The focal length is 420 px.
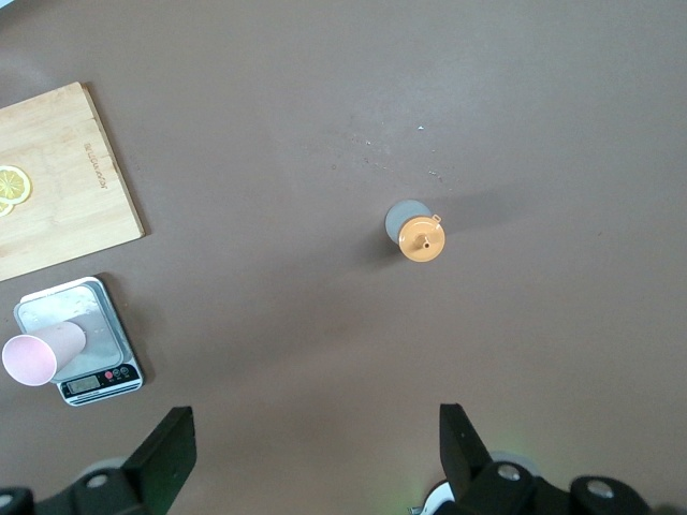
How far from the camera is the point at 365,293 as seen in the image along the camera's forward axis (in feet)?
2.172

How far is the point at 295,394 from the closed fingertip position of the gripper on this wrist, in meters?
0.572

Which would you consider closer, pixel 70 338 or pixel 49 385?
pixel 70 338

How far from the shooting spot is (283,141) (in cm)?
62.0

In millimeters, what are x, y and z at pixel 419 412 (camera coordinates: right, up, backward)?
(124, -260, -701)

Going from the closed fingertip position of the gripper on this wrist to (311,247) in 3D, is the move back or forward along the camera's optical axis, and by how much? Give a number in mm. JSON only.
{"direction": "forward", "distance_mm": 487}

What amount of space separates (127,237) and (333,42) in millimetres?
429

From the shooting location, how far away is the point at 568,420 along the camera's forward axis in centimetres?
69.1

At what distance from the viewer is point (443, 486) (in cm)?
71.5

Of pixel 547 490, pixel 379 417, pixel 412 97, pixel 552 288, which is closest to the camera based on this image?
pixel 547 490

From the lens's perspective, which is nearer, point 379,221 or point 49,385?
point 379,221

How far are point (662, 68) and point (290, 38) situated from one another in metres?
0.523

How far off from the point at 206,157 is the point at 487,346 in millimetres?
533

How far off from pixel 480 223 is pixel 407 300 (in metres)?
0.164

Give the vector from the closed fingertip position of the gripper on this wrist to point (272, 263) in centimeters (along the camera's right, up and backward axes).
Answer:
(-10.6, 5.3, -49.6)

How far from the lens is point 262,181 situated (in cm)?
63.4

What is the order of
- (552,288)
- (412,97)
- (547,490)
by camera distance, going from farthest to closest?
(552,288) > (412,97) > (547,490)

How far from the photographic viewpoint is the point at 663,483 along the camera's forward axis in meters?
0.707

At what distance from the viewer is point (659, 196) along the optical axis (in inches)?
23.99

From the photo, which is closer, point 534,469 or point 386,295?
point 386,295

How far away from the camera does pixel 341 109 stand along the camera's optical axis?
0.606 m

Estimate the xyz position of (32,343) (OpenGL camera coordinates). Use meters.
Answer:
(-0.436, -0.118, -0.572)

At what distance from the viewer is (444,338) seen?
0.671 metres

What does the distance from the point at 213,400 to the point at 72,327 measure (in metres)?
0.252

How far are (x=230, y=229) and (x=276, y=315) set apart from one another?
0.158 metres

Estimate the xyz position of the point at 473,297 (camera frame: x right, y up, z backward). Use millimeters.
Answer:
(202, -61, -655)

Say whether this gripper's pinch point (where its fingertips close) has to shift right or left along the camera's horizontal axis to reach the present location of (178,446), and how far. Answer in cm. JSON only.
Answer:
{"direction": "left", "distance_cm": 4.3}
